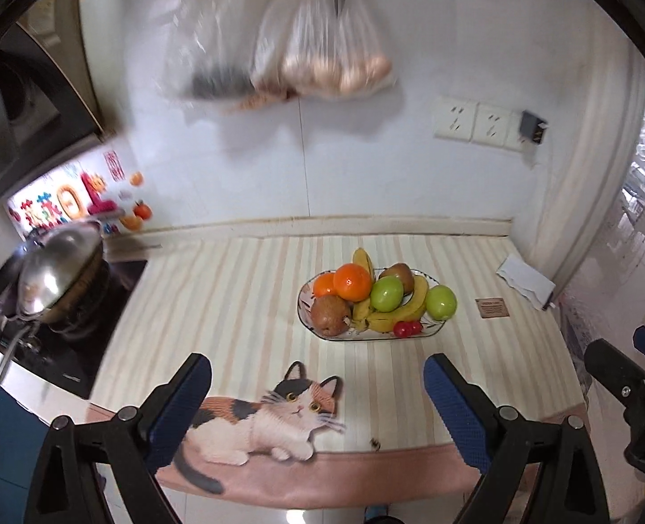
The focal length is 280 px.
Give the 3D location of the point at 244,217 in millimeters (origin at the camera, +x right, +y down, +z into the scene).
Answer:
(-190, -110, 645)

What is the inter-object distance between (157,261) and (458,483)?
0.800m

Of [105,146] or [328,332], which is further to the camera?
[105,146]

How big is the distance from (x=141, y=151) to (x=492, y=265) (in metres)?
0.868

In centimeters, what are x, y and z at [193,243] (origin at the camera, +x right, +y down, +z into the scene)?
(-34.2, -5.3, 67.2)

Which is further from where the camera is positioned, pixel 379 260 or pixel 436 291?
pixel 379 260

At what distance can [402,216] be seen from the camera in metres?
0.639

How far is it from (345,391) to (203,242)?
0.516 metres

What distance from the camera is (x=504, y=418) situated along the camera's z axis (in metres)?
0.064

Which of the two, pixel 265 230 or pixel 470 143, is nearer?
pixel 470 143

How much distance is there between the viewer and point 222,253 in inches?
25.07

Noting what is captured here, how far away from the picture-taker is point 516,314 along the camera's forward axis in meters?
0.467

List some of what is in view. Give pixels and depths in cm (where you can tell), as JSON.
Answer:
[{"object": "steel lid", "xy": [53, 278]}, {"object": "white oval plate", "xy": [435, 327], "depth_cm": 43.9}]

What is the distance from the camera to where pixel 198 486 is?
270 mm

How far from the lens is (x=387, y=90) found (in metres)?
0.428

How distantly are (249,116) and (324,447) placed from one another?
23.03 inches

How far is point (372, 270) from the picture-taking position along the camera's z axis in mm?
508

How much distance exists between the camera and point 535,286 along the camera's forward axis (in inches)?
19.19
